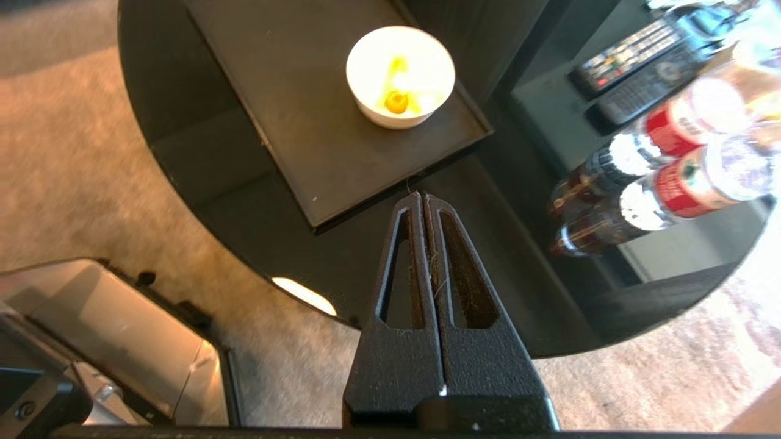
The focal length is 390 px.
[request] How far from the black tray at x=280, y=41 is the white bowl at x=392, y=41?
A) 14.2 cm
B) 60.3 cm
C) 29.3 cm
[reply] A) 14.2 cm
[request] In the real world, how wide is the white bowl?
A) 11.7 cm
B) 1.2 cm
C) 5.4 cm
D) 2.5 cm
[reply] A) 11.7 cm
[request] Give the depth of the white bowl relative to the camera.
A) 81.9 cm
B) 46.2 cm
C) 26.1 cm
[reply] B) 46.2 cm
